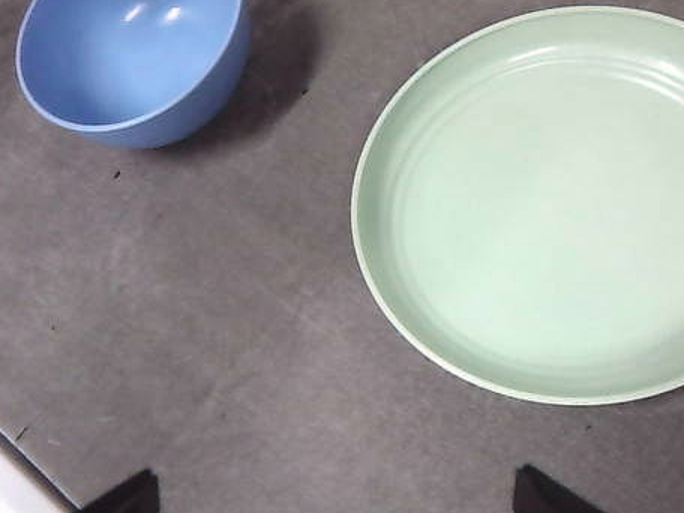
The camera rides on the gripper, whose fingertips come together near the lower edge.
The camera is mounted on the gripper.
[request] what is distance of the plate at [579, 194] to the camera
[reply] around 332 mm
[request] what is distance of the bowl at [129, 54] to the camera
[reply] around 423 mm
[request] left or right of the gripper, the bowl at [129, 54]?
[reply] left
